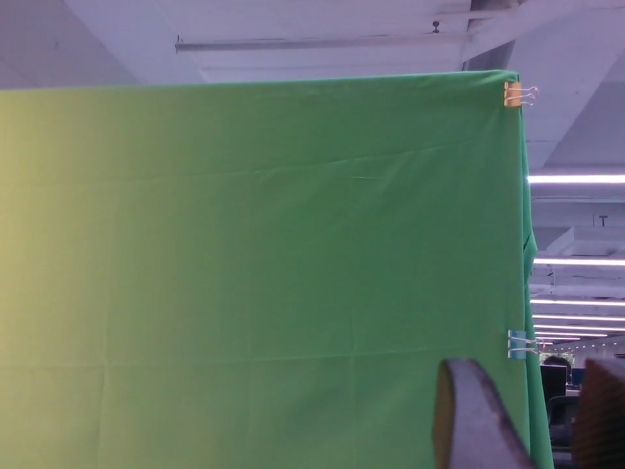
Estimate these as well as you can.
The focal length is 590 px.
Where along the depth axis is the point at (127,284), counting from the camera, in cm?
73.2 cm.
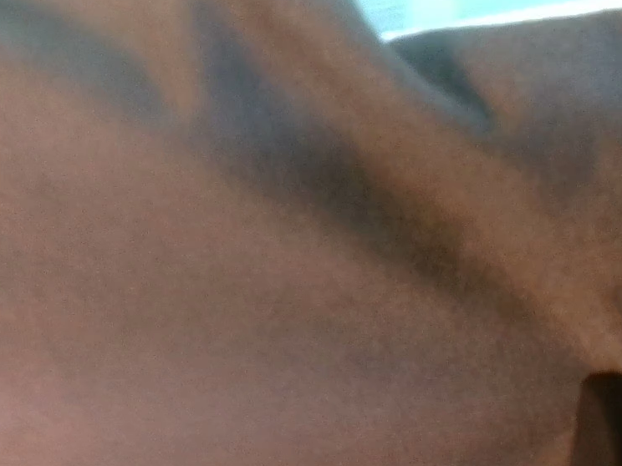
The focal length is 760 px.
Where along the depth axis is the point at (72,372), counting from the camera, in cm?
15.9 cm.
